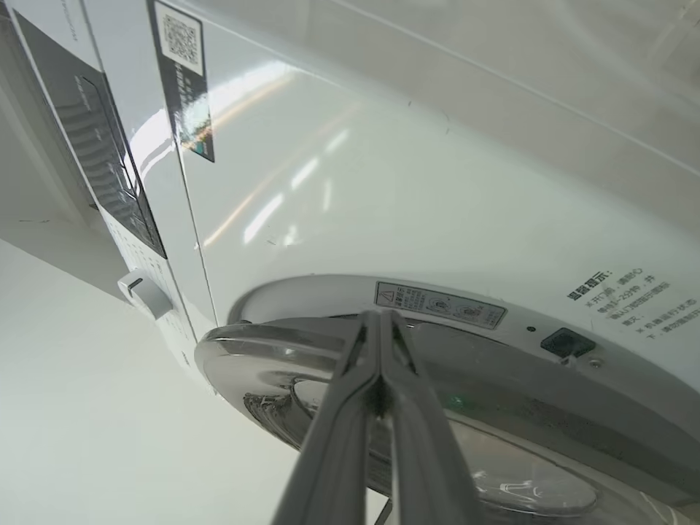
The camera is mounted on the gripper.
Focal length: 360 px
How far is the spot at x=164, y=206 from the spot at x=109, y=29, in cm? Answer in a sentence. It's about 9.3 cm.
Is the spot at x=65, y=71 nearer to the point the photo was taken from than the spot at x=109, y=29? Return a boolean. False
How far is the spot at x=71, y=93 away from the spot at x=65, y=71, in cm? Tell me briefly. Straight line: 1.3 cm.
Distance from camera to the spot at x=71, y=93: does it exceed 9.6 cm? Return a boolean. True
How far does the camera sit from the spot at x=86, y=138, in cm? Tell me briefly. Around 24.2 cm.
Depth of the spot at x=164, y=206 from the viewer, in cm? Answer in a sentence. I'd say 23.0 cm.
